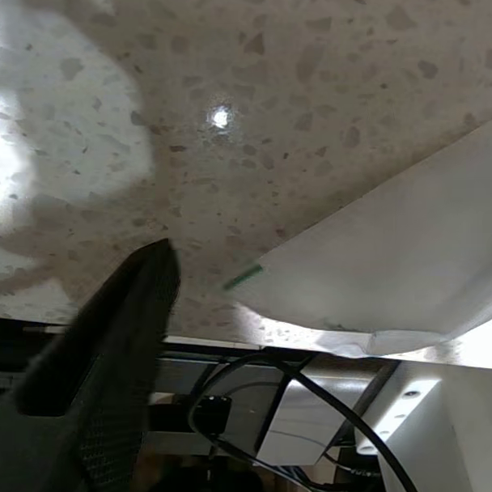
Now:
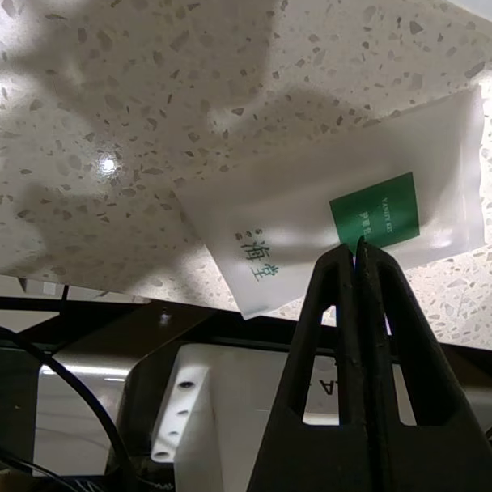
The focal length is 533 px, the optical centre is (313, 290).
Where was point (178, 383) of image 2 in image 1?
[404, 392]
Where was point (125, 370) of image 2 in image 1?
[360, 382]
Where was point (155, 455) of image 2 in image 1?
[361, 449]
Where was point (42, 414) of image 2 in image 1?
[277, 420]
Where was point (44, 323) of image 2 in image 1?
hidden
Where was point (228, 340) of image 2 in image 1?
hidden
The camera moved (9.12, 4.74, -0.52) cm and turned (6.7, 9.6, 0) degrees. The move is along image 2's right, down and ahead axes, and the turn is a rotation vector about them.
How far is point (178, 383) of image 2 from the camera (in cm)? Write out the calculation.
Same point in image 1: (404, 392)
Lens distortion: small
Without the rotation = (404, 392) rotated by (-6.7, -9.6, 0) degrees = (315, 457)
Shift in x = 315 - 178 = 137 px
Pixels from centre = 315 - 313 = 2 px
Depth = (focal length × move right - pixels from centre × move ahead) / shift = (533 × 9.12 - 2 × (-0.52)) / 137 = (4860.96 - (-1.04)) / 137 = 4862 / 137 = 35.5 cm
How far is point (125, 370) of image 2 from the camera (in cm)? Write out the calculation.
Same point in image 1: (360, 382)
Lens distortion: small
Without the rotation = (360, 382) rotated by (-6.7, -9.6, 0) degrees = (270, 448)
Shift in x = 270 - 125 = 145 px
Pixels from centre = 270 - 313 = -43 px
Depth = (focal length × move right - pixels from centre × move ahead) / shift = (533 × 9.12 - (-43) × (-0.52)) / 145 = (4860.96 - 22.36) / 145 = 4838.6 / 145 = 33.4 cm
